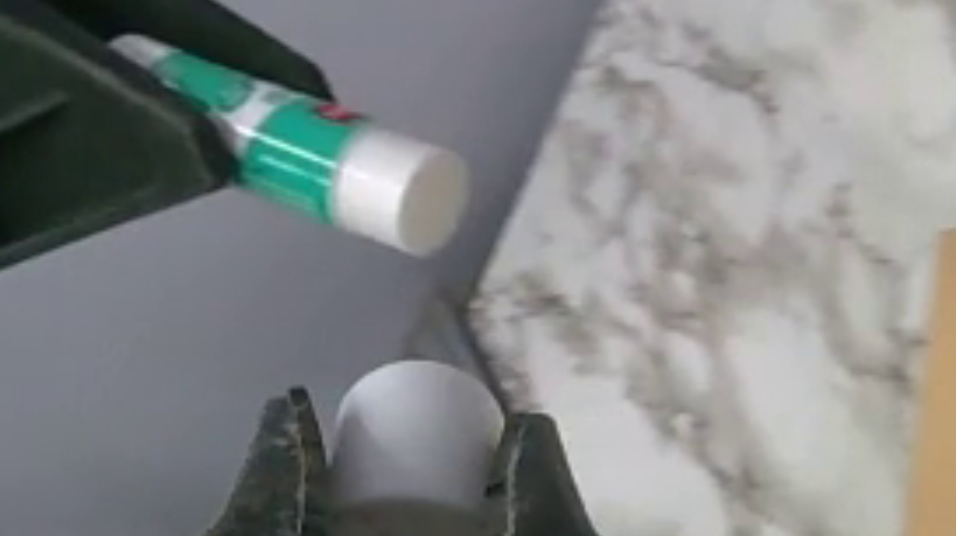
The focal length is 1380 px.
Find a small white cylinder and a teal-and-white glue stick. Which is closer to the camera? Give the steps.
Small white cylinder: pixel (421, 422), depth ≈ 14.1 cm
Teal-and-white glue stick: pixel (397, 190), depth ≈ 20.9 cm
Depths: 14.1 < 20.9
Closer: small white cylinder
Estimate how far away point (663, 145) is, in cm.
67.0
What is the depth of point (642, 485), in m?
0.628
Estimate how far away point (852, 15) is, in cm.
56.0
